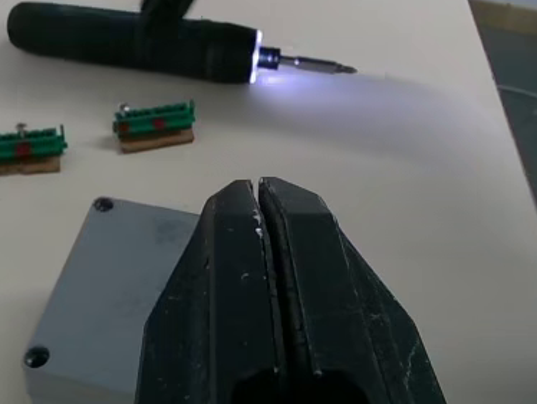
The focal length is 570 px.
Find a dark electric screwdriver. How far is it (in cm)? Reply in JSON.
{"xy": [216, 52], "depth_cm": 37.9}
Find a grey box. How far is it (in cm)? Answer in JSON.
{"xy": [81, 361], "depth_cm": 17.8}
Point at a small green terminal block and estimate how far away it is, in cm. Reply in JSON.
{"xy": [26, 150], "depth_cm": 31.6}
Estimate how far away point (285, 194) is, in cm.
8.2
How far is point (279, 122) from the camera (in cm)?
36.8
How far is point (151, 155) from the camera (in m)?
0.336
